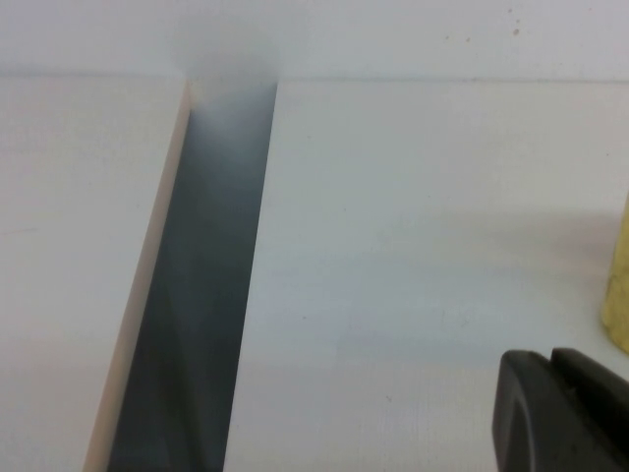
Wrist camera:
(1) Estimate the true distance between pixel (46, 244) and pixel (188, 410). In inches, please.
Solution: ~12.2 inches.
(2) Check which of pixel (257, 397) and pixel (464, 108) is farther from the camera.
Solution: Pixel (464, 108).
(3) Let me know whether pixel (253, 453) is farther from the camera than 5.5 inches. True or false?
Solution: True.
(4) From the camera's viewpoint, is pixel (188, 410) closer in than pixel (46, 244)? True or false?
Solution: False.
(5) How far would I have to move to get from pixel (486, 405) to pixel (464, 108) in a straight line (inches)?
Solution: ~12.5 inches.
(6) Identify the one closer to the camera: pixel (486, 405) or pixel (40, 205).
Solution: Pixel (486, 405).
